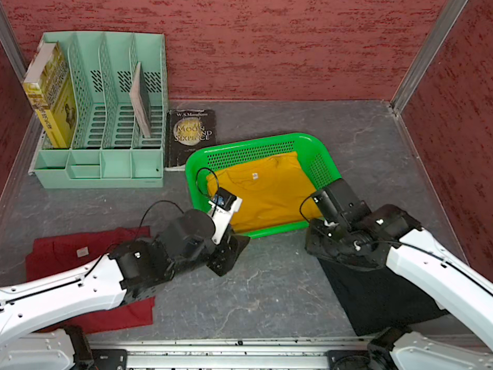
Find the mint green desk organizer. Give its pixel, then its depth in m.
(118, 81), 1.153 m
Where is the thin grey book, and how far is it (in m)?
(139, 93), 0.997 m
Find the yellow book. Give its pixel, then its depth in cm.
(48, 90), 94.6 cm
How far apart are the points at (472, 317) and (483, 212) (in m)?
0.556
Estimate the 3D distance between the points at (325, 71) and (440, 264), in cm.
78.5
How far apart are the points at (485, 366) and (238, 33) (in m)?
0.871
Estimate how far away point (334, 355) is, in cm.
76.5
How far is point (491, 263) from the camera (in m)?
0.878
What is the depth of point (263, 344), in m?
0.806
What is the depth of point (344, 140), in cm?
114.3
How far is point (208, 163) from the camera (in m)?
1.013
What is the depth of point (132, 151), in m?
1.000
